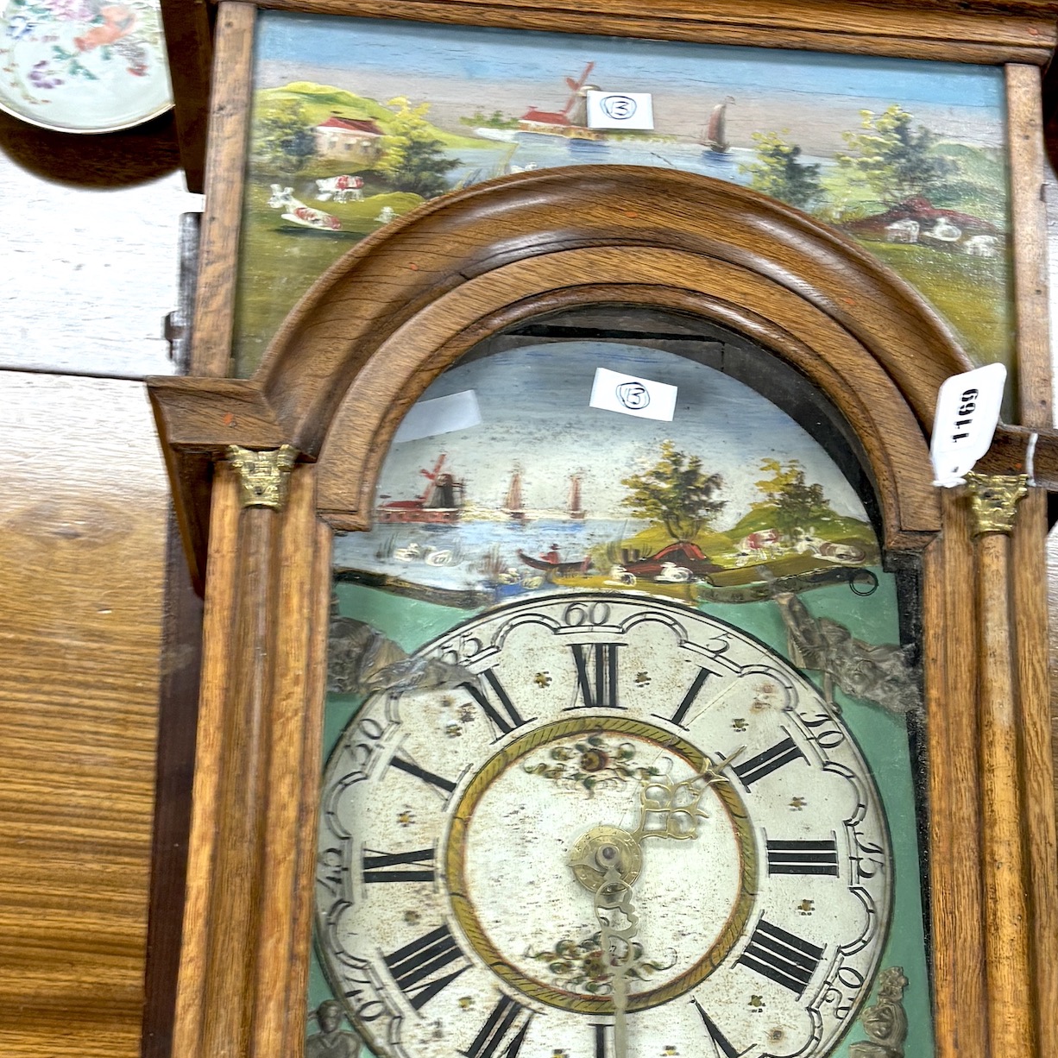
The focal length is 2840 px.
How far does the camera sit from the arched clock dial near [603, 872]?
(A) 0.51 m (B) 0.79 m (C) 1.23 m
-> C
